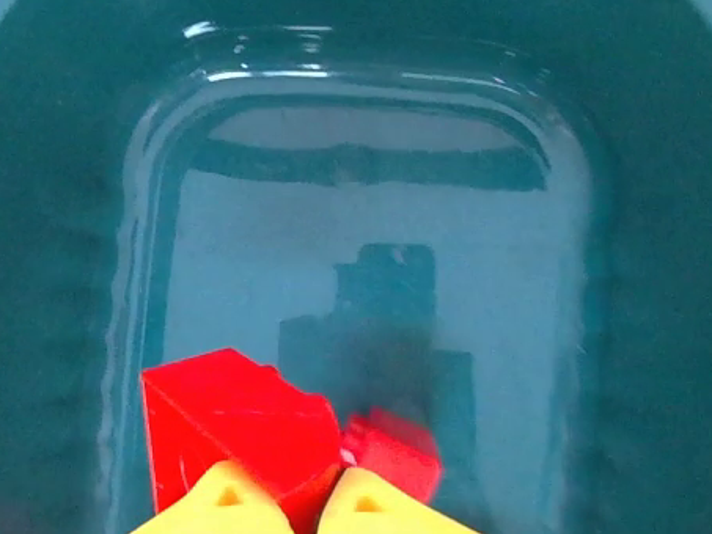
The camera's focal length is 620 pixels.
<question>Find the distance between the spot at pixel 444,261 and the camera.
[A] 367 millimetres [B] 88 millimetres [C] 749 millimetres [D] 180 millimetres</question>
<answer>D</answer>
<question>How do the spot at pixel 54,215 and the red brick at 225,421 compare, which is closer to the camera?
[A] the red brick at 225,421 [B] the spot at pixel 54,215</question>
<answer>A</answer>
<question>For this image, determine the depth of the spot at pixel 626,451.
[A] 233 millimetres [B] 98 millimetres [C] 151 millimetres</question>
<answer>C</answer>
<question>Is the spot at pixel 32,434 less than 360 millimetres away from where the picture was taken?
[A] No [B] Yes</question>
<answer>B</answer>
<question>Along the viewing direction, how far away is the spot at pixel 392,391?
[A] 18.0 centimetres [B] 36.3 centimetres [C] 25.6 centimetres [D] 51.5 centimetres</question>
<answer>A</answer>
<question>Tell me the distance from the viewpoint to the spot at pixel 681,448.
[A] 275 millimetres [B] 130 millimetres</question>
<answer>B</answer>
